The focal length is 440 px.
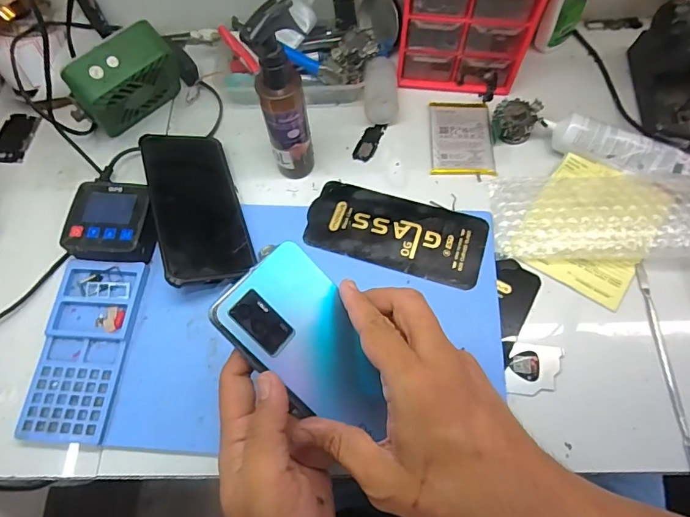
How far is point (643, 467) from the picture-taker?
32.5cm

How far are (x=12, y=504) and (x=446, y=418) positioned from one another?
1.349 ft

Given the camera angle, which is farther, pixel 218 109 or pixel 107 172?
pixel 218 109

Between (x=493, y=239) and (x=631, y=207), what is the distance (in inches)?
4.78

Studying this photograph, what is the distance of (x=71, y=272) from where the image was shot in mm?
396

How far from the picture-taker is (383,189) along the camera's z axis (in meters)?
0.434

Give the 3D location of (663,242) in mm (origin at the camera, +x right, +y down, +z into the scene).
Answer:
(269, -13, 372)

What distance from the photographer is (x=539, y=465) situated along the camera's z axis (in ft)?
0.739

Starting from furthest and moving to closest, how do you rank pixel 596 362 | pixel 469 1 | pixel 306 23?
1. pixel 306 23
2. pixel 469 1
3. pixel 596 362

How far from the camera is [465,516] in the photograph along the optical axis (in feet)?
0.698

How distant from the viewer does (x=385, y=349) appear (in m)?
0.246

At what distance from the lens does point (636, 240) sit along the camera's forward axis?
377mm

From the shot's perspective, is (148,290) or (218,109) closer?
(148,290)

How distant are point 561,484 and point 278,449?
5.81 inches

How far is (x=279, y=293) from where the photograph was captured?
0.925 feet

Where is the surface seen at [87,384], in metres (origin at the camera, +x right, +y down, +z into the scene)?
(-0.209, 0.102, 0.356)

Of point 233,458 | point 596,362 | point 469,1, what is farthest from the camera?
point 469,1

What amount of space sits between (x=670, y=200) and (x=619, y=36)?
244 millimetres

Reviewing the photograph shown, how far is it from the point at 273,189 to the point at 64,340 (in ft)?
0.748

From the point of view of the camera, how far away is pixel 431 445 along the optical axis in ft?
0.716

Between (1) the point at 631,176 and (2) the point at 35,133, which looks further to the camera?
(2) the point at 35,133

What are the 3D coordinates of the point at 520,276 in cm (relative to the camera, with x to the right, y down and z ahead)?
(15.6, 1.6, 39.1)

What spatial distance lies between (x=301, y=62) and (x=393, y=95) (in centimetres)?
11.0
